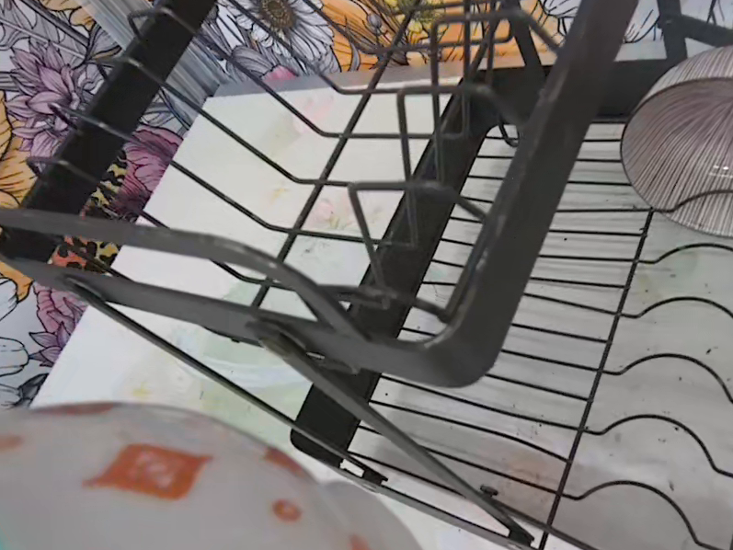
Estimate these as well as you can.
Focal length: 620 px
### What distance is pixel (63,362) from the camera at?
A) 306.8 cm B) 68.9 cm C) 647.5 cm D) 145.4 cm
B) 68.9 cm

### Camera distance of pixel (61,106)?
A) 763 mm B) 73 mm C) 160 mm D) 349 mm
A) 763 mm

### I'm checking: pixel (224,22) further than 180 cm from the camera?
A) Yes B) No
B) No

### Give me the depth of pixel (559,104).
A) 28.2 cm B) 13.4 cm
B) 13.4 cm

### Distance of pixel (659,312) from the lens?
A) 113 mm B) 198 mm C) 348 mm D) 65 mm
C) 348 mm

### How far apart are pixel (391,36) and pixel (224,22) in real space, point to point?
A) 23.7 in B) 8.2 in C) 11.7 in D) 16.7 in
B) 8.2 in

